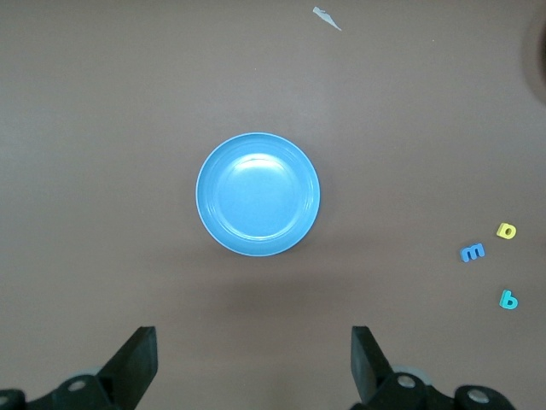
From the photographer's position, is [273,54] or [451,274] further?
[451,274]

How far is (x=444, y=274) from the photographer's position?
56.3 cm

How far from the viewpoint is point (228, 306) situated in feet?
1.868

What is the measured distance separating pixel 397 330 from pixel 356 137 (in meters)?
0.340

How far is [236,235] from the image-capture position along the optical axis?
1.796ft

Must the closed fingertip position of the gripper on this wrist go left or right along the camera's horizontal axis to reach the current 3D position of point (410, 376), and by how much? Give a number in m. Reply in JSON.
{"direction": "right", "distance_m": 0.054}

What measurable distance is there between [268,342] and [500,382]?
41.9 cm

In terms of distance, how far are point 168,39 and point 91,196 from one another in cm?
28.7

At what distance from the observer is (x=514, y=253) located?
1.833 feet

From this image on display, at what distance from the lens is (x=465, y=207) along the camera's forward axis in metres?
0.550

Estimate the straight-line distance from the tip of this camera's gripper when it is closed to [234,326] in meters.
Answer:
0.438

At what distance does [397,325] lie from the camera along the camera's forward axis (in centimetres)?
57.2

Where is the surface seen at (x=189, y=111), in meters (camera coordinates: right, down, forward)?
(-0.140, -0.158, 0.536)

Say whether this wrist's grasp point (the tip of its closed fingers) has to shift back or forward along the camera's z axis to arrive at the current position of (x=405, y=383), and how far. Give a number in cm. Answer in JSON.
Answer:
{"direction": "back", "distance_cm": 6.2}

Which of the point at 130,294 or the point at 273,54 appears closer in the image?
the point at 273,54

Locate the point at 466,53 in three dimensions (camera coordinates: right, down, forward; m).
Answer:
(0.305, -0.249, 0.525)

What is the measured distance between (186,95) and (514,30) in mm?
532

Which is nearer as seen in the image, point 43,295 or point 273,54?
point 273,54

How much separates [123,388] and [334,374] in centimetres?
54.1

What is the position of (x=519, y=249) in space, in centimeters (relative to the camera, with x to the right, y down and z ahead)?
(41.5, 7.0, 55.8)

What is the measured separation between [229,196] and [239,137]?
0.314ft

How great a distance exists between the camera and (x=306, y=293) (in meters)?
0.566

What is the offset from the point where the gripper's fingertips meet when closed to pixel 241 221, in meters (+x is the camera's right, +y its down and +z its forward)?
(-0.046, -0.041, 0.384)

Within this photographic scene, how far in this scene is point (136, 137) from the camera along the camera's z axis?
1.776ft

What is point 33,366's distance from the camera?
0.583m
